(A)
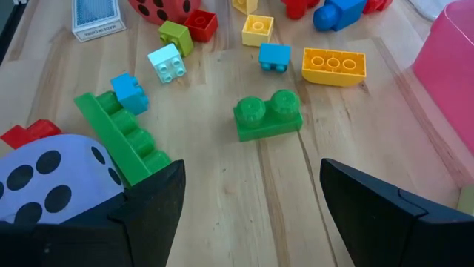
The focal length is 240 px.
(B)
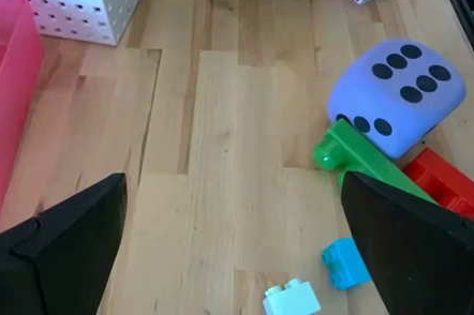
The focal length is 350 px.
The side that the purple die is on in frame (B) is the right.
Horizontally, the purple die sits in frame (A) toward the left.
